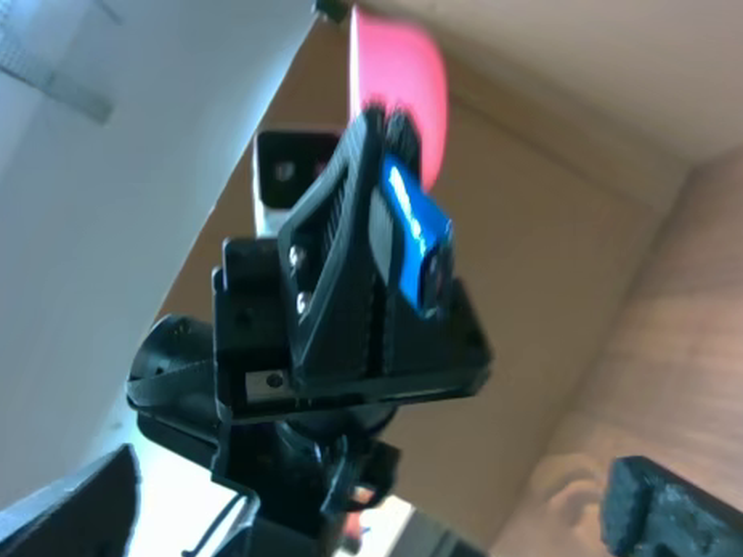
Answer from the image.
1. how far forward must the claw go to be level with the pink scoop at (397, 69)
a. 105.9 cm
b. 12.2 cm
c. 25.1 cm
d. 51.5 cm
b.
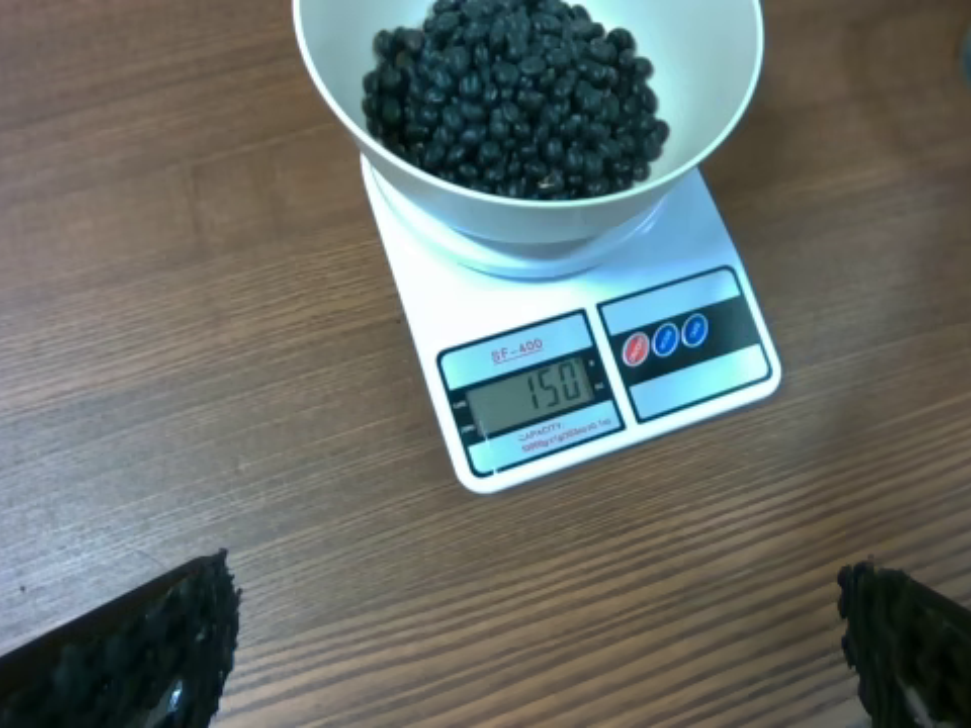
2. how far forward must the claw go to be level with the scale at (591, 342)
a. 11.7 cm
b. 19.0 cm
b.
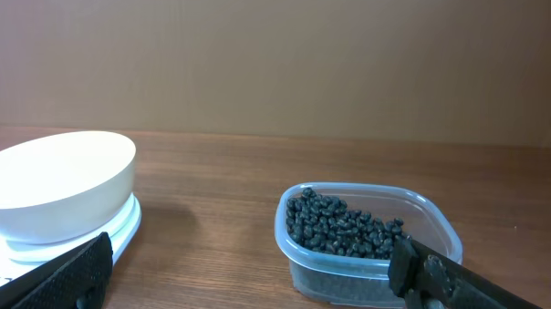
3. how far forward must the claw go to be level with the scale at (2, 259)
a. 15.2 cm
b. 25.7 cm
a.
